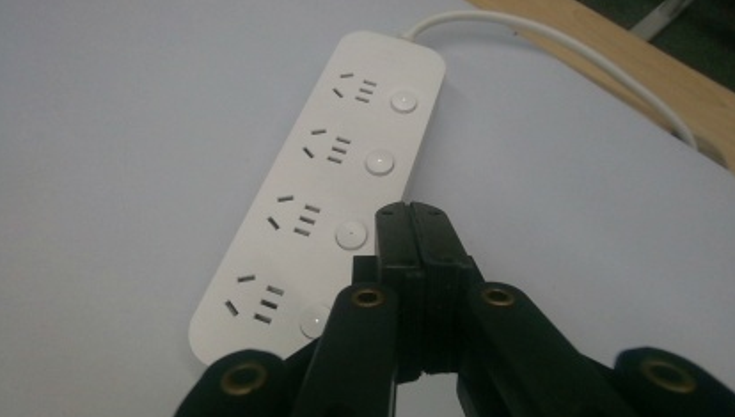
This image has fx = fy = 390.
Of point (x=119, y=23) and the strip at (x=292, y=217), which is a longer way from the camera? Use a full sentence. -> From the camera's viewpoint, the farther of point (x=119, y=23) and the strip at (x=292, y=217) is point (x=119, y=23).
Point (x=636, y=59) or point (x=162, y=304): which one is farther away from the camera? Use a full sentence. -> Of point (x=636, y=59) and point (x=162, y=304), the one with the larger depth is point (x=636, y=59).
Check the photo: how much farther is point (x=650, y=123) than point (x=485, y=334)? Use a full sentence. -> From the camera, point (x=650, y=123) is more distant than point (x=485, y=334) by 20.4 cm.
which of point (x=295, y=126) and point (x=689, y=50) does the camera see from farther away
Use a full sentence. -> Between point (x=295, y=126) and point (x=689, y=50), the object deeper in the scene is point (x=689, y=50).
